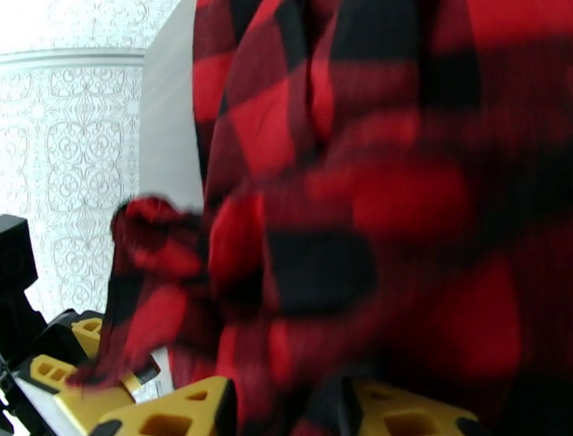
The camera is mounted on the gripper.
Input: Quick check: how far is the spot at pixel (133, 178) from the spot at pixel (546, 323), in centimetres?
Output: I'd say 71.1 centimetres.
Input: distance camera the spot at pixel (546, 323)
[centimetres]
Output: Somewhere near 5.9 centimetres.
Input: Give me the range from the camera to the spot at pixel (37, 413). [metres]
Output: About 0.138 metres.
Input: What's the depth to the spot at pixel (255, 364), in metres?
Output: Its depth is about 0.113 metres.
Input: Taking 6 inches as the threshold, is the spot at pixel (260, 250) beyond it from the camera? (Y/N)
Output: N.
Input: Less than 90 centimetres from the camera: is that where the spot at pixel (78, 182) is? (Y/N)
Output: Y.
